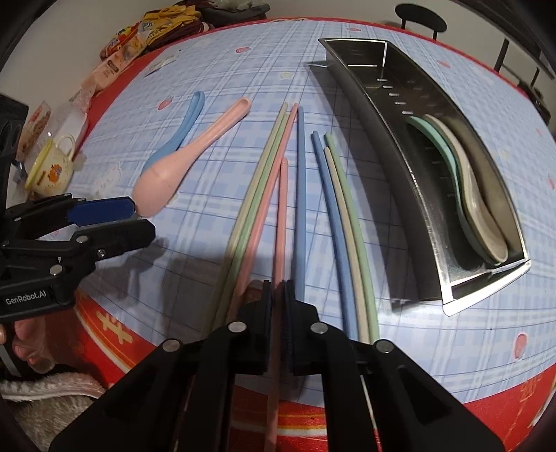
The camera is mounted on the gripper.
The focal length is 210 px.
Judging by eye, the pink chopstick near (282,209) is 14.8 centimetres from the camera.
The estimated depth of the spot at pixel (130,224) from the camera is 10.3 centimetres.
The real-world distance between the spot at pixel (148,257) and the pink chopstick near (282,209) is approximately 11.9 centimetres.
In camera coordinates, the spot at pixel (300,136) has a depth of 16.7 centimetres.
The distance from the camera to the spot at pixel (148,257) is 15.7 centimetres.
From where the picture was taken, the spot at pixel (255,152) is about 17.2 centimetres away.
